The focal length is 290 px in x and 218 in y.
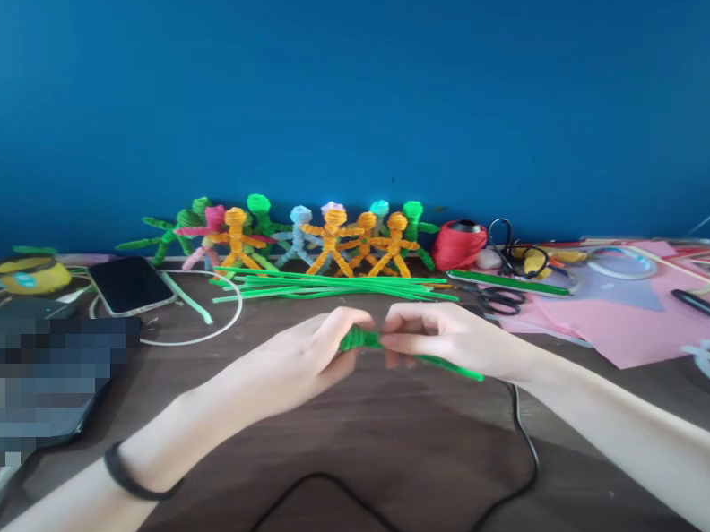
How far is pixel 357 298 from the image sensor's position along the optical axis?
0.38 metres

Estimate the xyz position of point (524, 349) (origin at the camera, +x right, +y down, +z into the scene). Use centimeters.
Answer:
(11.1, 7.3, 18.5)

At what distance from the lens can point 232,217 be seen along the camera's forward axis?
1.190 feet

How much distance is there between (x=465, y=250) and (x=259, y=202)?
0.29 meters

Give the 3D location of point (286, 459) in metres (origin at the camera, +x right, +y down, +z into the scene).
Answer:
(-0.053, 0.201, 0.202)

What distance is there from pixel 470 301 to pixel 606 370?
0.16 metres

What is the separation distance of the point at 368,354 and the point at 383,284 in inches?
7.52

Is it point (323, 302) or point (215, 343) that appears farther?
point (323, 302)

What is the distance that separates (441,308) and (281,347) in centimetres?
12.2

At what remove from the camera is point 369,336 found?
21.5 cm

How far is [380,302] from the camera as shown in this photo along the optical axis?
1.236 feet

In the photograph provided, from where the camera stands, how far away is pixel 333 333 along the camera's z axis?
18.5cm

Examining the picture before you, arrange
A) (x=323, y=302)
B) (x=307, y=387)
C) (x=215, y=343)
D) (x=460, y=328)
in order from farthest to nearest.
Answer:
(x=323, y=302), (x=215, y=343), (x=460, y=328), (x=307, y=387)

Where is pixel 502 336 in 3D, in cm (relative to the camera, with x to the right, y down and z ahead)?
(10.0, 6.4, 19.3)

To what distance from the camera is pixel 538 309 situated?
37.6 cm

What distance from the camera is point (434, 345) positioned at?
19.5 cm

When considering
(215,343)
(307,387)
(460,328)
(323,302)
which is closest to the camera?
(307,387)

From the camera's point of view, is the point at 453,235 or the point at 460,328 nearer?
the point at 460,328

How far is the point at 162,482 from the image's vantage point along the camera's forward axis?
0.449ft

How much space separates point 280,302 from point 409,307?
0.20 metres

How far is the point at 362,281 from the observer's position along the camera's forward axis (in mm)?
394

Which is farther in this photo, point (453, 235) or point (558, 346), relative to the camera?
point (453, 235)

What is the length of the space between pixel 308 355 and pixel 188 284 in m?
0.29
